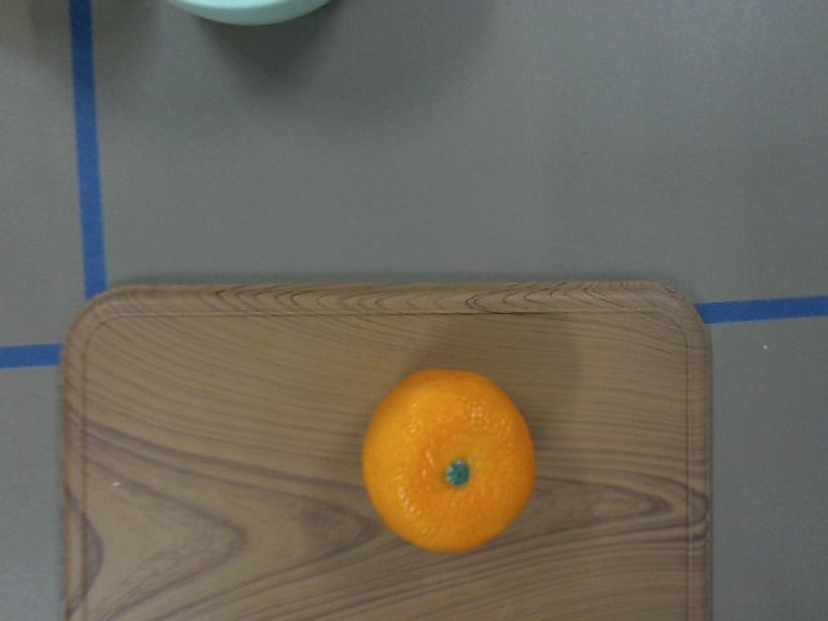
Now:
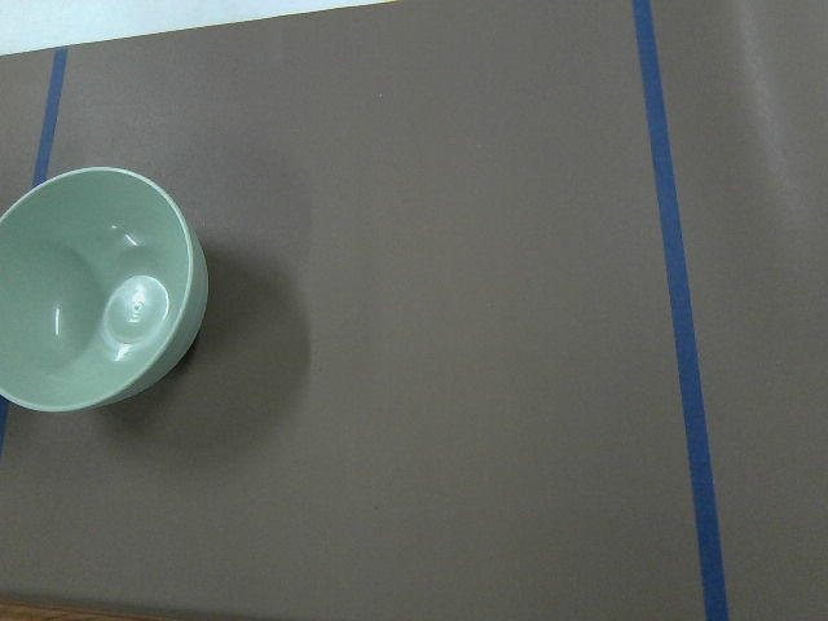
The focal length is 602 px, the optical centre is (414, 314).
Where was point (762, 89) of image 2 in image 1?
out of view
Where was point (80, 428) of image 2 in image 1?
[208, 78]
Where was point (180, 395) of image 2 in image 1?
[337, 34]
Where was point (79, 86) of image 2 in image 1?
out of view
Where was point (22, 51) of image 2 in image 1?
out of view
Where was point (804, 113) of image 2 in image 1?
out of view
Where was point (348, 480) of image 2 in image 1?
[554, 125]
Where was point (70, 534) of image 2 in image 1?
[220, 202]
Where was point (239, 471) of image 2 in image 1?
[426, 120]
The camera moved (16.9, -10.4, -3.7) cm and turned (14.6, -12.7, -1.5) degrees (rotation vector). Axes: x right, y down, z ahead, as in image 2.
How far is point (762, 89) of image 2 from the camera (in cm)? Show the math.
Match in image 1: out of view, so can't triangulate
Depth ≈ 34.0 cm
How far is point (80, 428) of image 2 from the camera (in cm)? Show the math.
Match in image 1: (208, 78)
Lens distortion: small
Without the rotation = (208, 78) rotated by (-14.6, 12.7, 1.5) degrees = (361, 246)
Shift in x = 361 - 80 = 281 px
Pixels from centre = 361 - 414 = -53 px
Depth = (focal length · move right - pixels from centre · move ahead) / shift = (602 · 16.9 - (-53) · (-3.7)) / 281 = (10173.8 - 196.1) / 281 = 9977.7 / 281 = 35.5 cm
